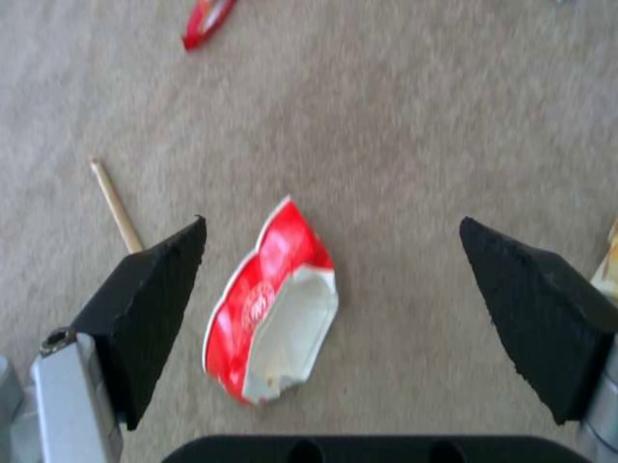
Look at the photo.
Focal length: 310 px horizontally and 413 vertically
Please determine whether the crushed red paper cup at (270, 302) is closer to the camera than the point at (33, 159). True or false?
True.

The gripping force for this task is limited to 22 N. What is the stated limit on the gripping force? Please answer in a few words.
22 N

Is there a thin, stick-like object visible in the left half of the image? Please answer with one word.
Yes

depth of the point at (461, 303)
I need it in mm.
About 276 millimeters.

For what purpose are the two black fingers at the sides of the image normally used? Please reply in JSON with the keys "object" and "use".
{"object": "gripper fingers", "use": "grasping and holding objects"}

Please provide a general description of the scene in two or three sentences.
The view looks down on a plain, grey-brown surface between two dark gripper fingers. A crumpled red and white item resembling a flattened paper cup lies between the fingers, and a thin, pale wooden stick lies to the left. Further items, including a red one at the top and a pale one at the right, are only partly in view.

